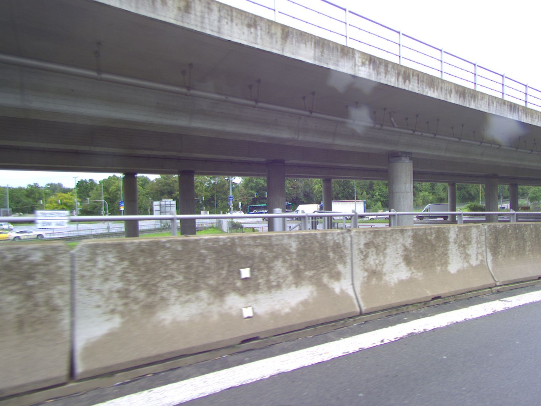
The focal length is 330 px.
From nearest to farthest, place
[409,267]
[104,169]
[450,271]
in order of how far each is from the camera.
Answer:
[409,267] → [450,271] → [104,169]

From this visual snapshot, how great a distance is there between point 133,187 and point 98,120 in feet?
73.1

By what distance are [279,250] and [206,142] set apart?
15.4m

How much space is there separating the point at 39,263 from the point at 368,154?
99.4ft

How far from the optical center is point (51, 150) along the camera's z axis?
19777 millimetres

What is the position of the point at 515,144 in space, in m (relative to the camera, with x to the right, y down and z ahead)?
(16.64, -3.82, 21.83)

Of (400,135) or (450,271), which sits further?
(400,135)

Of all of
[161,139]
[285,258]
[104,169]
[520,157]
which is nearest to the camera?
[285,258]

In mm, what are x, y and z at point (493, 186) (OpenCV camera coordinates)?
(24263, -1683, 35115)

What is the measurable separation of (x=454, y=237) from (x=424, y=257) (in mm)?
799

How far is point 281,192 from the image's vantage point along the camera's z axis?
20995mm

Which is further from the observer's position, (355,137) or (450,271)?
(355,137)

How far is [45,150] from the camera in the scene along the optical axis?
19621mm

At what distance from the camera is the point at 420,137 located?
16.3 metres

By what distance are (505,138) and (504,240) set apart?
18.1 meters

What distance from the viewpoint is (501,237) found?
5.88 meters

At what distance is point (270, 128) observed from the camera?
38.9 ft

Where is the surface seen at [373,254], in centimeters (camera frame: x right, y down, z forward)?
(139, 66, 440)

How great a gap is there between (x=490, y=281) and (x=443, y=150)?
14092 mm

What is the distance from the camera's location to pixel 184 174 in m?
25.8

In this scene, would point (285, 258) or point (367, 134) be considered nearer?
point (285, 258)

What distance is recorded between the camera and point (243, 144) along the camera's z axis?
1947cm

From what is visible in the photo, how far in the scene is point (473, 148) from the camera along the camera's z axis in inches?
754
